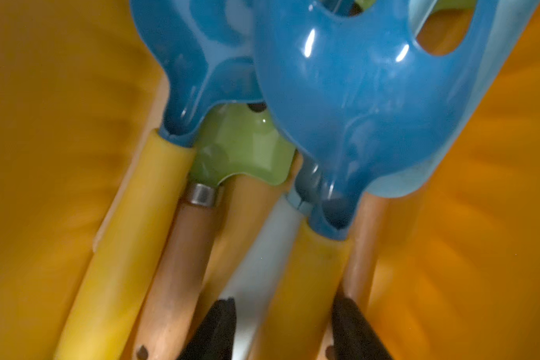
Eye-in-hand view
how far from the yellow storage box @ x=18, y=111 are the gripper tips right now
(Unit: cm)
=> 10.6
